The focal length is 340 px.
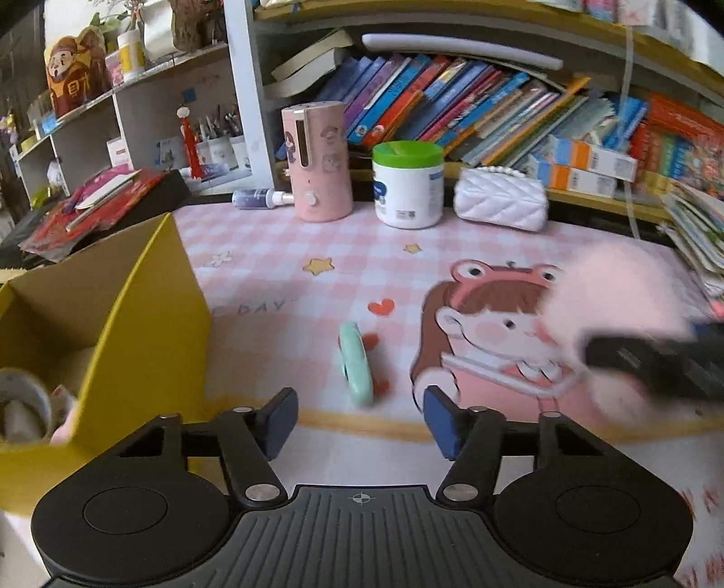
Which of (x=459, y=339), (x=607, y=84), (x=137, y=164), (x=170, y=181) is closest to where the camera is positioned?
(x=459, y=339)

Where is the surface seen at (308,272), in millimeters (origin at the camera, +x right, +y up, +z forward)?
(-61, 45, 372)

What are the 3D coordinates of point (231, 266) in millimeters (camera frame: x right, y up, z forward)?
(-164, 57, 397)

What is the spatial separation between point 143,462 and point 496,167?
580 millimetres

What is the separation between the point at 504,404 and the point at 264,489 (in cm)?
21.2

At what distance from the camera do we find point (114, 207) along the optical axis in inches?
19.09

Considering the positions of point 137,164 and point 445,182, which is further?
point 137,164

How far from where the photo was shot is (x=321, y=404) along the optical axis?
24.1cm

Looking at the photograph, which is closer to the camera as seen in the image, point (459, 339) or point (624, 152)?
point (459, 339)

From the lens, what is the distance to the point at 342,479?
0.196 meters

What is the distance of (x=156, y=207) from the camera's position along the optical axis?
0.548 m

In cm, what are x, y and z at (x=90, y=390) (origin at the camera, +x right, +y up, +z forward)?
(-11.8, -3.4, 10.8)

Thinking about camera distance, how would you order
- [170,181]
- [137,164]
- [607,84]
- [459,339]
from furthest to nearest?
[137,164] > [170,181] > [607,84] > [459,339]

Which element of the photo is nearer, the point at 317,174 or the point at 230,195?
the point at 317,174

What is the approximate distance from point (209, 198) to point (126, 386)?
22.86 inches

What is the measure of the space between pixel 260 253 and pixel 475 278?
26.3 cm

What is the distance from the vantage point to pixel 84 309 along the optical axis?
0.875 ft

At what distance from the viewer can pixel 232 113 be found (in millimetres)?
656

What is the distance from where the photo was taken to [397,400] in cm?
24.0

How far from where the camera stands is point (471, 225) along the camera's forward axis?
0.435 m

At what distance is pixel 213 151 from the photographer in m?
0.694

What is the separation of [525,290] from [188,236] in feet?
1.596

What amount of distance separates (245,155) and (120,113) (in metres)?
0.356
